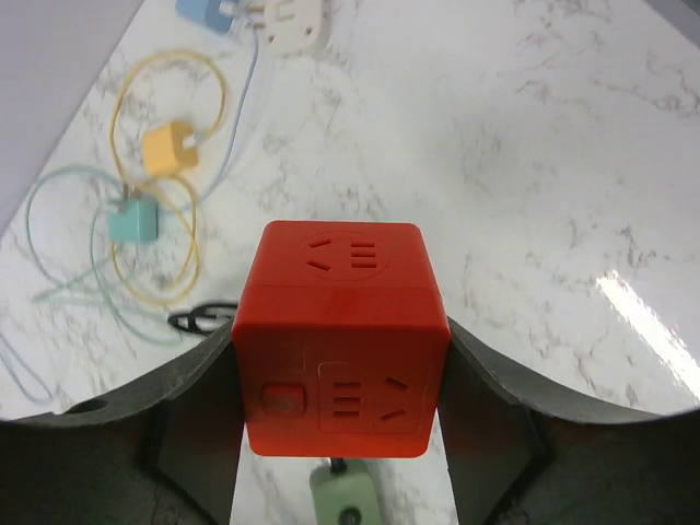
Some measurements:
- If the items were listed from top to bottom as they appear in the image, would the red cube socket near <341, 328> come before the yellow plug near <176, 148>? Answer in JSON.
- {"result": "no"}
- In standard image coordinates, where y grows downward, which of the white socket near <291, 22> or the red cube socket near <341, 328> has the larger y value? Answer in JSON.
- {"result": "the red cube socket"}
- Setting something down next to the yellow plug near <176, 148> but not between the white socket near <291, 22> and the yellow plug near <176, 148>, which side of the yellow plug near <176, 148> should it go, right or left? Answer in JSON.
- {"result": "left"}
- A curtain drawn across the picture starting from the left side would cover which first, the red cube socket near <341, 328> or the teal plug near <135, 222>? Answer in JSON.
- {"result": "the teal plug"}
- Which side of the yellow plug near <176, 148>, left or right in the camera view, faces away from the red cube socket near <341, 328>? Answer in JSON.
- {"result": "left"}
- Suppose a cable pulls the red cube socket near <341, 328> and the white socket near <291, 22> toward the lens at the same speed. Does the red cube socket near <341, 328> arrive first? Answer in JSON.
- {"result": "yes"}
